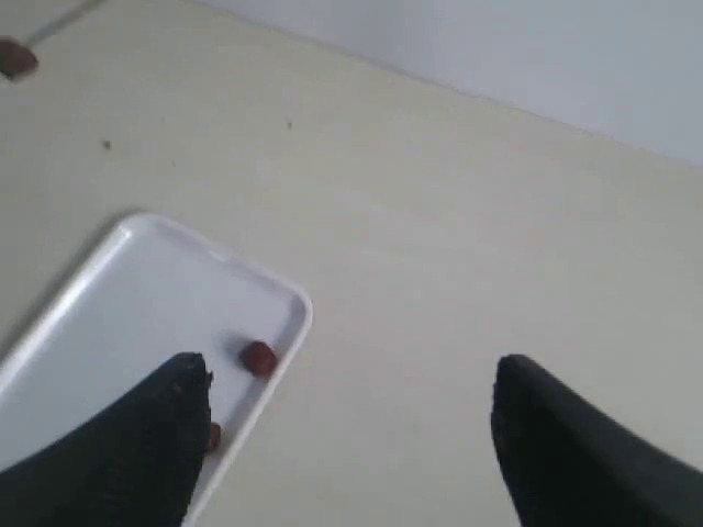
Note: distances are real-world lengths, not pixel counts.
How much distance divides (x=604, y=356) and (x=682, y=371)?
0.068 metres

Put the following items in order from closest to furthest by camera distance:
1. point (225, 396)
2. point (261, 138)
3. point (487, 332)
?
point (225, 396) < point (487, 332) < point (261, 138)

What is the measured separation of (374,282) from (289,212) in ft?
0.337

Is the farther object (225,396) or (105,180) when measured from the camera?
(105,180)

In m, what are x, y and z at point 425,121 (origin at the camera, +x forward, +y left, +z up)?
(0.554, -0.078, 0.124)

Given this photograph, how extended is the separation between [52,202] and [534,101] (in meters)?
0.470

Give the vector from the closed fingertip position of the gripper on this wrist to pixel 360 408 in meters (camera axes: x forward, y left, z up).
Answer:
(0.317, -0.009, -0.102)

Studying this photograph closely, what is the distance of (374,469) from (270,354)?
0.392 feet

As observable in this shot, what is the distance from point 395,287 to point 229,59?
300mm

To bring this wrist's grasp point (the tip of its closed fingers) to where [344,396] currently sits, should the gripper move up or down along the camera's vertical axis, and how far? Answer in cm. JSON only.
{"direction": "down", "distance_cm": 9.3}

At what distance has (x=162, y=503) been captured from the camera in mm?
94

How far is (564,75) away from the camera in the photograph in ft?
1.662

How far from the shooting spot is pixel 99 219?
485 mm

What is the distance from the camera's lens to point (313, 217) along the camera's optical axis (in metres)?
0.500

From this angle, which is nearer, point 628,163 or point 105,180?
point 105,180

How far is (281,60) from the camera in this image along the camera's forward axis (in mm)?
574

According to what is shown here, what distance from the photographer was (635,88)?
49.1 centimetres

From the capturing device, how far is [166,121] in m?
0.533

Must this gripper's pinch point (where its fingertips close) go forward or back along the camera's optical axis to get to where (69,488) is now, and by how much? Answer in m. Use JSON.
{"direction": "back", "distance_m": 0.052}

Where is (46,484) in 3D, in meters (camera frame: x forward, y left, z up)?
(0.069, 0.038, -0.031)

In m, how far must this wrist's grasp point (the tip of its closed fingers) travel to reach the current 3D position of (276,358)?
0.332

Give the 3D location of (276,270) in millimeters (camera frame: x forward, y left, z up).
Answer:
(477, 65, -25)

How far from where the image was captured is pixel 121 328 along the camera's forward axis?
0.445m

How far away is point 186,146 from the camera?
20.58 inches

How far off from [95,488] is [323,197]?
0.447 m

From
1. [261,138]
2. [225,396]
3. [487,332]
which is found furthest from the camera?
[261,138]

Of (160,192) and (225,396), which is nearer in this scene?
(225,396)
